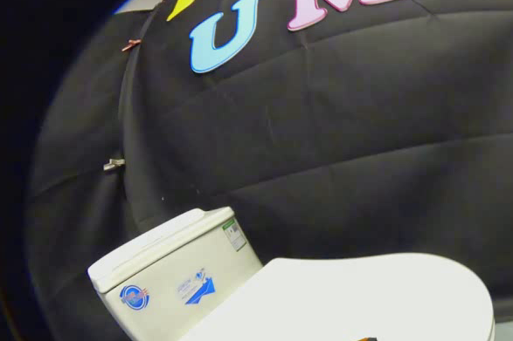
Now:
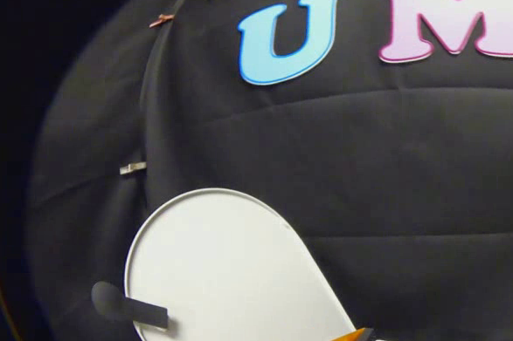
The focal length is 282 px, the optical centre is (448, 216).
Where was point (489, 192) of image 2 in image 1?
[392, 108]
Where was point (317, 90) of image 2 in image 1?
[245, 64]
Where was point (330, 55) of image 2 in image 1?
[254, 37]
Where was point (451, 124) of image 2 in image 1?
[347, 60]
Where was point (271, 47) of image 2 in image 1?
[212, 43]
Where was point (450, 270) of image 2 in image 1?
[376, 196]
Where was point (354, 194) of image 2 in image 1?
[280, 138]
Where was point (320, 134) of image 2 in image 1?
[251, 96]
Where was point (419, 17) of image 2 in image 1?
out of view
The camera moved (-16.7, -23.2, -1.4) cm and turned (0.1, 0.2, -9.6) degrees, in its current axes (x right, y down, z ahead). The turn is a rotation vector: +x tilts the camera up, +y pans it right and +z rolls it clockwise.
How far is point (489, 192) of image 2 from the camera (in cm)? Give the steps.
Same point in image 1: (392, 108)
Lens distortion: too large to triangulate
Depth by eye ≈ 59.0 cm
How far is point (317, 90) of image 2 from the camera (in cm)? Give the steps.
Same point in image 1: (245, 64)
Lens distortion: too large to triangulate
Depth by eye ≈ 49.2 cm
